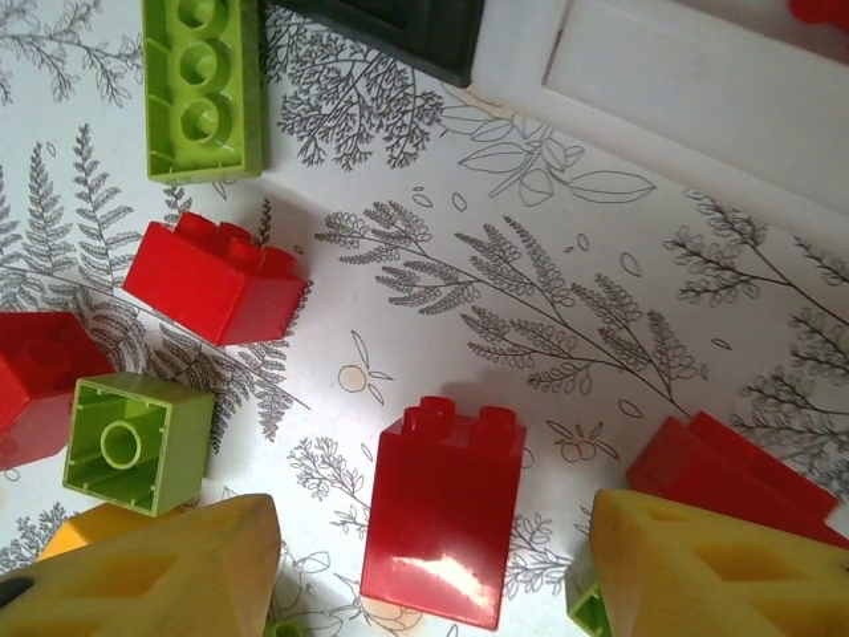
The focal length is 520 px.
Prompt: Sorting the green brick @ (139, 427) and the red two-stud brick @ (231, 291) by pixel row counted from the top, largest first, which ends up first in the list: the green brick @ (139, 427) or the red two-stud brick @ (231, 291)?
[a] the green brick [b] the red two-stud brick
Response: a

Prompt: Would a gripper starting at the right edge of the image have less or more risk of hitting the red two-stud brick @ (231, 291) than one at the left edge?
[a] less [b] more
Response: a

Prompt: If objects were handed over in order from the top of the image to the bottom, which of the green brick @ (139, 427) or the red two-stud brick @ (231, 291) would be handed over first?
[a] the green brick [b] the red two-stud brick
Response: b

Prompt: From the camera's view, if a tape measure were pulled out from the red two-stud brick @ (231, 291) to reach the gripper, which way would it extend, right or left?
[a] right [b] left
Response: a

